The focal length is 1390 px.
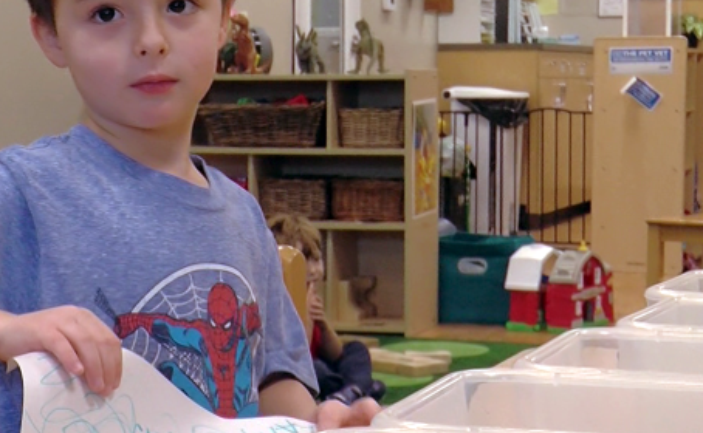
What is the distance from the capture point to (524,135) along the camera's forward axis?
8.01m

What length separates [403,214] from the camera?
501cm

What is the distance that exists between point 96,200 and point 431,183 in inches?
166

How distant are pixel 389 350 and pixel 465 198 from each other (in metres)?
2.34

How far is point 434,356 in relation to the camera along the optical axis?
432 cm

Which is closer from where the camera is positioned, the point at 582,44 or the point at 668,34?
the point at 668,34

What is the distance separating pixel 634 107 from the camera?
642cm

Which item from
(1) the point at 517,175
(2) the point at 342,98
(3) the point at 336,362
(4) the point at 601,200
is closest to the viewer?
(3) the point at 336,362

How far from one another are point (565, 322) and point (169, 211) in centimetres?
405

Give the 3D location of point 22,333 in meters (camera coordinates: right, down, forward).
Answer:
(-0.19, 0.07, 0.78)

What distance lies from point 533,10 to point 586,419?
823 centimetres

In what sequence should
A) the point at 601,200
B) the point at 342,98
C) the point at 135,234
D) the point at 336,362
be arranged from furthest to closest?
the point at 601,200
the point at 342,98
the point at 336,362
the point at 135,234

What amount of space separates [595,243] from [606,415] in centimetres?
572

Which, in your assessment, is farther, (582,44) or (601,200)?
(582,44)

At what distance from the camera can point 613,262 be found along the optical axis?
21.3 ft

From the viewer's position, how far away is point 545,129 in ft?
26.4

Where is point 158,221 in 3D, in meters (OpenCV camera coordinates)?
(-0.15, 0.00, 1.08)

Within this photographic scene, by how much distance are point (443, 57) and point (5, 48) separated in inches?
176

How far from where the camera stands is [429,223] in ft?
17.2

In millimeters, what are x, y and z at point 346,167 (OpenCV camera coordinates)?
(-21, -183, 5203)

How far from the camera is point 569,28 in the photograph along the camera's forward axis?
388 inches

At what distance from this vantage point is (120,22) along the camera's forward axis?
105 centimetres

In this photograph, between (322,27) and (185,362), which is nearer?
(185,362)
